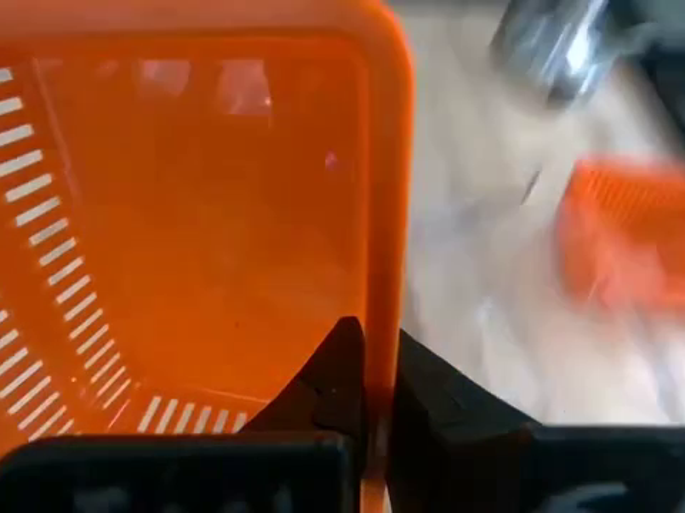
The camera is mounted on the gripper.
Looking at this photo, what's the depth of the spot at (470,342)? 35.8 cm
Camera distance of the spot at (406,394)? 7.2 cm
What's the 3D distance the spot at (480,470) to the spot at (181,117)? 13.9 cm
